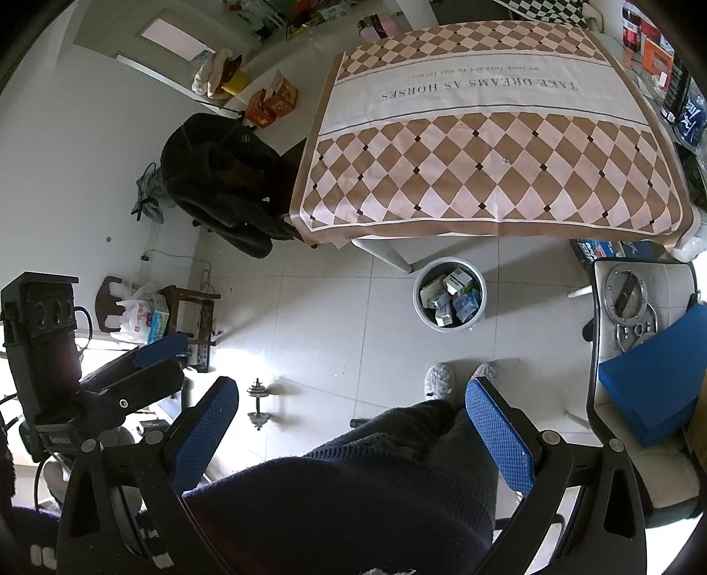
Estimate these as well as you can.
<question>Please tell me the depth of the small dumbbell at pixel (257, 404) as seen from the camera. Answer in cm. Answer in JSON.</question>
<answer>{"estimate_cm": 146.1}</answer>
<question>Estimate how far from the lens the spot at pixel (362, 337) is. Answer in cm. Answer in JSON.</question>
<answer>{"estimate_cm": 127.2}</answer>
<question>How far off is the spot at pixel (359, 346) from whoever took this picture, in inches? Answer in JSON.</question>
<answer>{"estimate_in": 50.1}</answer>
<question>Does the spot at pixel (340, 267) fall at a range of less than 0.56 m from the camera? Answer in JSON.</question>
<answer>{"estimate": false}</answer>
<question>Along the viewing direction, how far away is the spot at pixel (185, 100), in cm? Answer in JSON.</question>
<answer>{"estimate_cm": 173.5}</answer>
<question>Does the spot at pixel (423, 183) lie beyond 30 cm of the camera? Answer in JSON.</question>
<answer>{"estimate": true}</answer>
